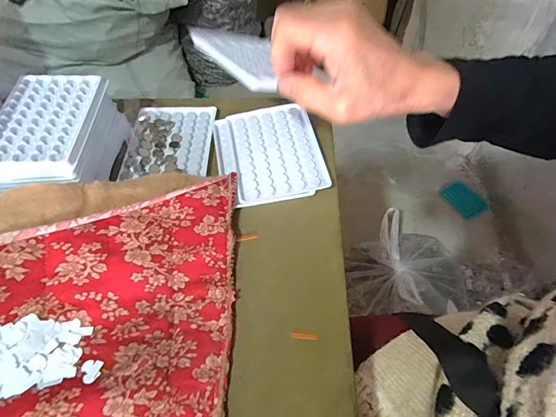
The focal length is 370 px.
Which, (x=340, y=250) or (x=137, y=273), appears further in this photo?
(x=340, y=250)

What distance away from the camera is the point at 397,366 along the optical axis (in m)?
0.373

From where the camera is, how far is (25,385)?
279 millimetres

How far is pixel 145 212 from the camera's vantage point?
1.132ft

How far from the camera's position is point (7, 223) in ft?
1.032

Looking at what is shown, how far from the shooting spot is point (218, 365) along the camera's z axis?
0.943ft

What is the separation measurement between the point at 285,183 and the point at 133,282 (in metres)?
0.171

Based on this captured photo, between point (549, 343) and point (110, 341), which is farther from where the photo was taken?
point (110, 341)

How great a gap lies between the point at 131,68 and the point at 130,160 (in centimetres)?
114.8

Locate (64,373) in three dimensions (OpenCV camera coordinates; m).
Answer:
(-0.162, 0.125, 0.286)

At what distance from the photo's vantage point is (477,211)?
1.240 m

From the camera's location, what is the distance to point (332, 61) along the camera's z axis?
0.253 meters

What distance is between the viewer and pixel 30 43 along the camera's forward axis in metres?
1.285

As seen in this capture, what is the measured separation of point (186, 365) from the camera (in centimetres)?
28.7

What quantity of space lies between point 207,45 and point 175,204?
4.516ft

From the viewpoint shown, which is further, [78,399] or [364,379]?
[364,379]

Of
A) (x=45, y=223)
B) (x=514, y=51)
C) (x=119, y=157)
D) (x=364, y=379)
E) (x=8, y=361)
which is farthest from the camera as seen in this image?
(x=514, y=51)

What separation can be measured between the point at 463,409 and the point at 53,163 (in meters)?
0.397

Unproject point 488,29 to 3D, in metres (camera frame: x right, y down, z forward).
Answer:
(0.554, -0.473, 0.984)

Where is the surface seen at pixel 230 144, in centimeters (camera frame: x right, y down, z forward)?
(-5.3, -7.3, 42.2)

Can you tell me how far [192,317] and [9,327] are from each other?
0.146 metres

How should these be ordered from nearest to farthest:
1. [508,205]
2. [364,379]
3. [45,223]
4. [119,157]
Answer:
[45,223] → [364,379] → [119,157] → [508,205]

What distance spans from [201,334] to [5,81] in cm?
153.9
